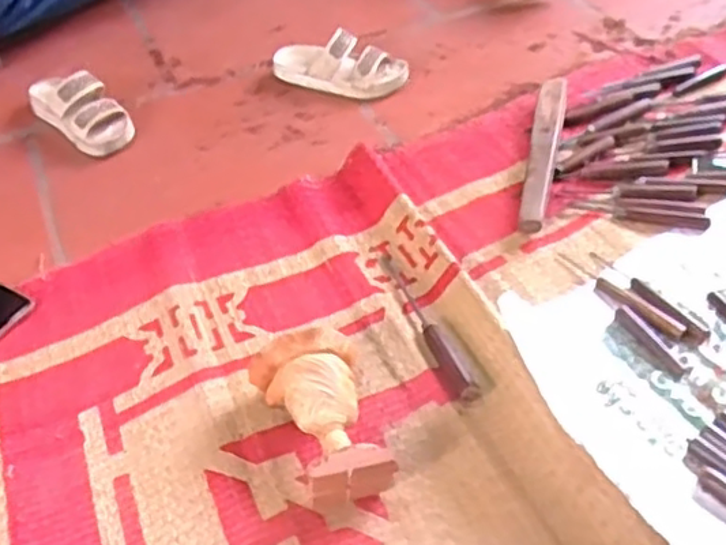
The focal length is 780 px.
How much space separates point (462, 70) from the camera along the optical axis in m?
1.267

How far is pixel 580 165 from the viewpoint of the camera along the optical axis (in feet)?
3.548

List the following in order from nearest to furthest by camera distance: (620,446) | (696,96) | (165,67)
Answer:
(620,446), (696,96), (165,67)

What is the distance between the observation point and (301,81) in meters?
1.247

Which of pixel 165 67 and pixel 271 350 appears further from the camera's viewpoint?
pixel 165 67

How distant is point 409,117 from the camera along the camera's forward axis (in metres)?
1.188

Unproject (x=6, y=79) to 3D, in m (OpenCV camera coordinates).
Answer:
(-0.592, -0.320, 1.290)

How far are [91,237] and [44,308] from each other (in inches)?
4.94

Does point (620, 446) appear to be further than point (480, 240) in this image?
No

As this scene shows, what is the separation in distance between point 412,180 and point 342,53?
264mm

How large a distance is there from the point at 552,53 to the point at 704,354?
0.627m

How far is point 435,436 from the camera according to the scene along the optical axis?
807 millimetres

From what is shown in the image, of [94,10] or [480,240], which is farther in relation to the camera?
[94,10]

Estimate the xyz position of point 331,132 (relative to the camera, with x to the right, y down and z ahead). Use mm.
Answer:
(-47, -211, 1177)

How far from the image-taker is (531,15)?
4.488 ft

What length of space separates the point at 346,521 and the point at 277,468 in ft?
0.308

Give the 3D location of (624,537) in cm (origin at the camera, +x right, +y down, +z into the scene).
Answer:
(24.1, 24.4, 71.8)

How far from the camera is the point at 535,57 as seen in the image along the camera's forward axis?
4.188ft

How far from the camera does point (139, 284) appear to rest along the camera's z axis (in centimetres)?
98.5

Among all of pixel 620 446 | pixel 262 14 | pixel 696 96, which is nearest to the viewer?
pixel 620 446

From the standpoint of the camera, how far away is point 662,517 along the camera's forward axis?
2.270 ft

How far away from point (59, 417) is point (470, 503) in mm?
450

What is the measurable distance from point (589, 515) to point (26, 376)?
2.047ft
